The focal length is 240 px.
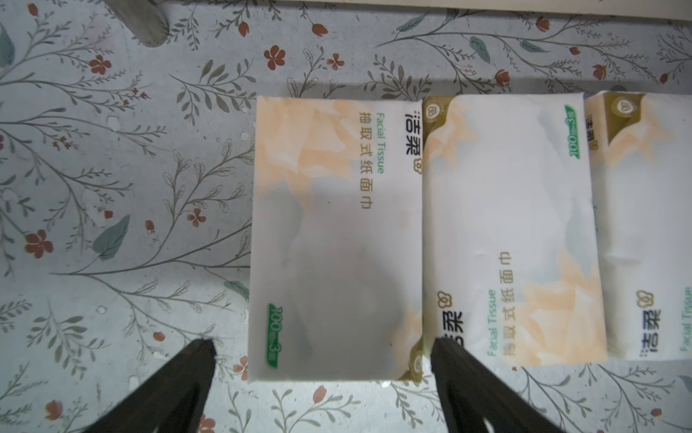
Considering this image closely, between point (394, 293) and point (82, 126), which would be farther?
point (82, 126)

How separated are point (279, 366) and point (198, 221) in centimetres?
11.0

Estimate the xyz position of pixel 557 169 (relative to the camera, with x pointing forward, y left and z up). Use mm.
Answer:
(120, -114, 21)

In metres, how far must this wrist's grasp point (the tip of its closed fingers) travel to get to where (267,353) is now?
0.03

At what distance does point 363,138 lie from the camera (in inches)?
4.70

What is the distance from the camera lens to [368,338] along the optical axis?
11.0 cm

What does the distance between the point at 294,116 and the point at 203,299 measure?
0.426 feet

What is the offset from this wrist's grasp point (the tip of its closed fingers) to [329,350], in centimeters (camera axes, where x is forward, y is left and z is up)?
(1.3, 0.0, -0.7)

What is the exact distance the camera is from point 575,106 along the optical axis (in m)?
0.13

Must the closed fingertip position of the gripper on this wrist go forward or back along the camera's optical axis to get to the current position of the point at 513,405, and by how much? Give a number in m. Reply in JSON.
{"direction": "back", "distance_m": 0.035}

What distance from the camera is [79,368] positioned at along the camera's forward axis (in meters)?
0.16

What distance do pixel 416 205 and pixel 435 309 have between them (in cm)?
4.8

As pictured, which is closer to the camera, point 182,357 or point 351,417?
point 182,357

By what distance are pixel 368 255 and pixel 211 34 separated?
18.9 cm

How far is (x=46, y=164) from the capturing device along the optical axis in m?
0.17

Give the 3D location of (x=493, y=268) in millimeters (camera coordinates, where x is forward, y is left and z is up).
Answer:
(115, -78, -24)

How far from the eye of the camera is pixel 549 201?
0.12 m

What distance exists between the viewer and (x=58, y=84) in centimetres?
17.3

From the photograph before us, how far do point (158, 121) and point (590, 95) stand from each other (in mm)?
321

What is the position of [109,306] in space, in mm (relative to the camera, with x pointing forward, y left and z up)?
(164, 149, -59)

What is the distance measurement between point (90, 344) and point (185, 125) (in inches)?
6.03

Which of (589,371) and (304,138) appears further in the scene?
(589,371)

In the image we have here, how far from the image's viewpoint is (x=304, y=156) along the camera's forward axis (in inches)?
4.61

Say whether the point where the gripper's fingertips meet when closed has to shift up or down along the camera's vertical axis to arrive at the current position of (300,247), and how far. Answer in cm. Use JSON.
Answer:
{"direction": "up", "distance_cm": 3.6}

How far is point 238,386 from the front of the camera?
16.4 cm

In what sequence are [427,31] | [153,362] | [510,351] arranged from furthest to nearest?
[427,31] → [153,362] → [510,351]

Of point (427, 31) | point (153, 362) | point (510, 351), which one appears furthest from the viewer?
point (427, 31)
